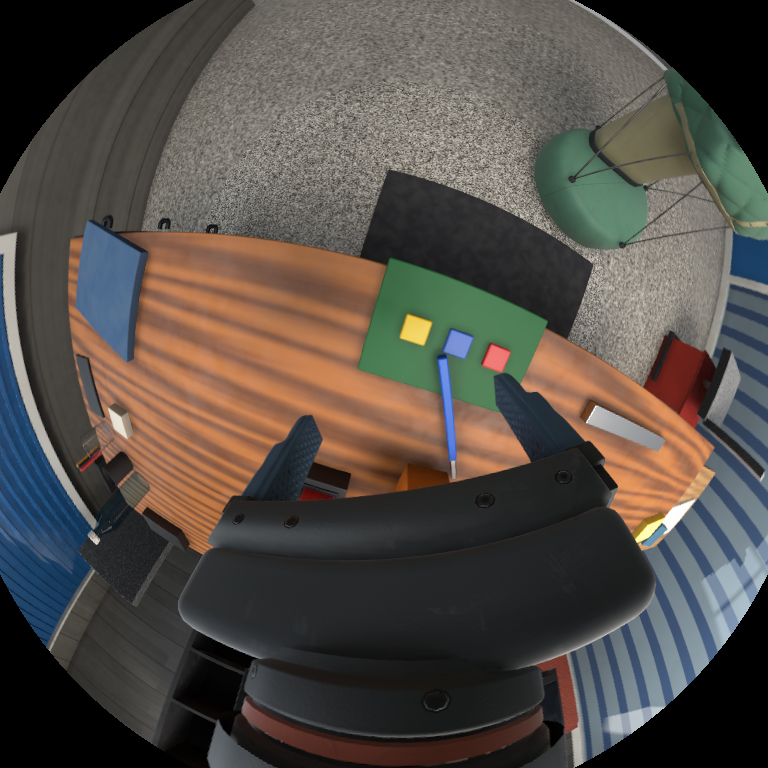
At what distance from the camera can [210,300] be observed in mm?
255

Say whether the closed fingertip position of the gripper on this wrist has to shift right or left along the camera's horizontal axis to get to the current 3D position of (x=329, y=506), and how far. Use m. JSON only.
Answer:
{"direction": "left", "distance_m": 0.026}

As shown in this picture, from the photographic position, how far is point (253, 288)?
0.248 meters

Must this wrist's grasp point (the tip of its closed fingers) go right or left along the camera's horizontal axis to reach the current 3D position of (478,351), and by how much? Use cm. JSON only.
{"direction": "right", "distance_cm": 8.6}

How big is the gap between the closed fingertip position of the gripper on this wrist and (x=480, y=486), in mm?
96

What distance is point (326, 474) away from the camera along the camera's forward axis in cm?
32.4

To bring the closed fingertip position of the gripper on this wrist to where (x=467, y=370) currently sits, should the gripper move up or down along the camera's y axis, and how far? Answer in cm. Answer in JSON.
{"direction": "up", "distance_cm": 3.0}

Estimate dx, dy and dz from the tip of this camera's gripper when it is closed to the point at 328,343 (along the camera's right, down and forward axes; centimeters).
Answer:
(-7.1, -5.9, 11.8)

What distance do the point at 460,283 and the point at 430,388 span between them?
0.373ft

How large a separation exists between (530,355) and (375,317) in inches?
6.77

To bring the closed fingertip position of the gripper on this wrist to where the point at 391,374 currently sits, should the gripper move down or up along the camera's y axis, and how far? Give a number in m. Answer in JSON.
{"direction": "up", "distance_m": 0.026}

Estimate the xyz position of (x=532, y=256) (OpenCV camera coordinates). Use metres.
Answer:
(0.588, -0.505, 0.820)

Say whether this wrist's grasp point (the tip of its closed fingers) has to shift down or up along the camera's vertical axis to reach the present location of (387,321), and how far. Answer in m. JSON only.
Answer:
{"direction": "up", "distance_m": 0.077}

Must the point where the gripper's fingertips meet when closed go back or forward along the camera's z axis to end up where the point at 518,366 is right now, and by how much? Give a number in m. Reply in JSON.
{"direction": "forward", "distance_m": 0.105}

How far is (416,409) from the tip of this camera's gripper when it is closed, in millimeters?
146

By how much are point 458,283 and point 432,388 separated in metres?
0.113

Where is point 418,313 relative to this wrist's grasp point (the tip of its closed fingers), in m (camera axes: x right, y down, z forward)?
(0.022, -0.084, 0.092)

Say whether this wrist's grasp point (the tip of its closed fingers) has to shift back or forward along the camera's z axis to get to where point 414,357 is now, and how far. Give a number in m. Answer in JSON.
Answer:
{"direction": "forward", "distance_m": 0.110}

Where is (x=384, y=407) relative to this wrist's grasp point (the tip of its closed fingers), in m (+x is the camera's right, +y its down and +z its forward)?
(-0.011, 0.011, 0.145)

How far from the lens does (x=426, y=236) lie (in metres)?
0.834
